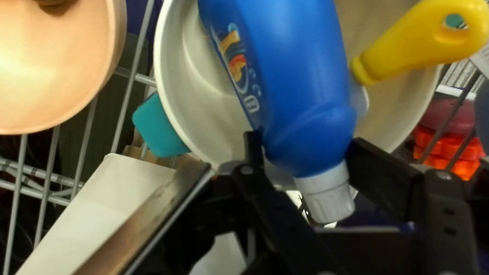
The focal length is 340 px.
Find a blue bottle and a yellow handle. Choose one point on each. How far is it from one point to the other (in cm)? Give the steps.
Blue bottle: at (268, 13), depth ≈ 13.4 cm
Yellow handle: at (421, 44), depth ≈ 13.0 cm
Gap across the image ≈ 6.0 cm
Depth gap = 13.4 − 13.0 = 0.4 cm
Distance = √(gap across the image² + depth gap²) = √(6.0² + 0.4²) = 6.0 cm
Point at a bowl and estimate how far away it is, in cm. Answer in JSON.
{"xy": [34, 61], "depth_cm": 20.4}
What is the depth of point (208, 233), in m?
0.118
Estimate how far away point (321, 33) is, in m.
0.139
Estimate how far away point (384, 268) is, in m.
0.082
